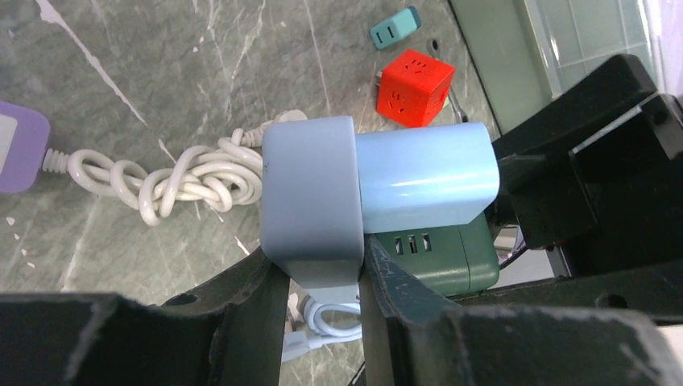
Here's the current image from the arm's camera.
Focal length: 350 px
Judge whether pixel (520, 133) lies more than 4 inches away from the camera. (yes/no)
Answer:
Yes.
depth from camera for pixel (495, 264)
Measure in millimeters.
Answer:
152 millimeters.
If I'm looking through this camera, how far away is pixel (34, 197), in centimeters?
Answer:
21.9 centimeters.
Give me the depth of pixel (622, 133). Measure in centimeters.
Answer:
16.3 centimeters.
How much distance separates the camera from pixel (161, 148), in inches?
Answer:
10.5 inches.
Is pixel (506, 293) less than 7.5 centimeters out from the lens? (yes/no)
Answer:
No.
